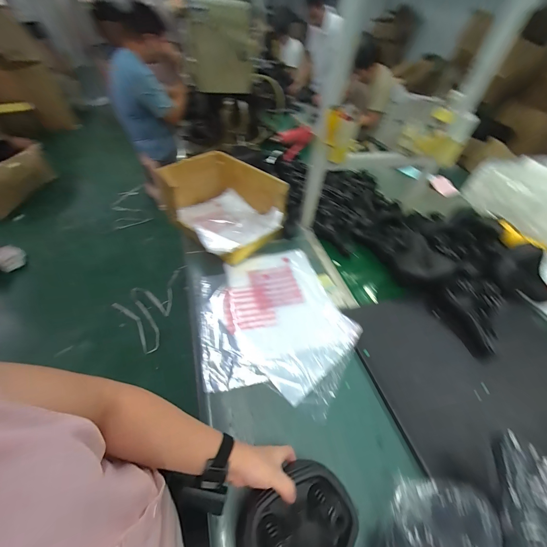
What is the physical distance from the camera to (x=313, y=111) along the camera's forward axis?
219.3 centimetres

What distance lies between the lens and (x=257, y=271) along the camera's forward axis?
89.0 cm

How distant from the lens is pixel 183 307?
5.220 feet

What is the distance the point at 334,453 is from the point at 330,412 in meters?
0.082

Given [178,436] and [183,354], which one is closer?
[178,436]

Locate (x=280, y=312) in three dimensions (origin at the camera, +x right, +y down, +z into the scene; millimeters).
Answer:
(21, 125, 771)

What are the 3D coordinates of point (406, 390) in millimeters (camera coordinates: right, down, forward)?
(336, 294, 609)

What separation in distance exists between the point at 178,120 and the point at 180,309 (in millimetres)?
1284

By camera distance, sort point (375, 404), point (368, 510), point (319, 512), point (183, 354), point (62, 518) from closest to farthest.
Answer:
1. point (62, 518)
2. point (319, 512)
3. point (368, 510)
4. point (375, 404)
5. point (183, 354)

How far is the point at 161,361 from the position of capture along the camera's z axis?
1.353 m

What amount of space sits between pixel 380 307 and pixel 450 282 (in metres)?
0.255

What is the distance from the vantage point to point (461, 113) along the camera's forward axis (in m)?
0.890

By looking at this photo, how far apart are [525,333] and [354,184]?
89.1 centimetres

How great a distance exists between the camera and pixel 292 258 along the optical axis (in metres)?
0.947

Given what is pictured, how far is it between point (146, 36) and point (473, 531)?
7.551 feet

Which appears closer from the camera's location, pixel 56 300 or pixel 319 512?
pixel 319 512

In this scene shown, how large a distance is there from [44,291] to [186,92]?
1585 mm

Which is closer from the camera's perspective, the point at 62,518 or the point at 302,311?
the point at 62,518

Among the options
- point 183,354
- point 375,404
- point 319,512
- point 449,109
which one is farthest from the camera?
point 183,354

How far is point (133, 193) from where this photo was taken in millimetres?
2192

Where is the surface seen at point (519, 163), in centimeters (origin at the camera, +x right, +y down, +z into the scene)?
(129.5, -57.8, 127.5)

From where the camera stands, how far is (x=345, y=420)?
1.944ft

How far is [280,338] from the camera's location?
28.02 inches
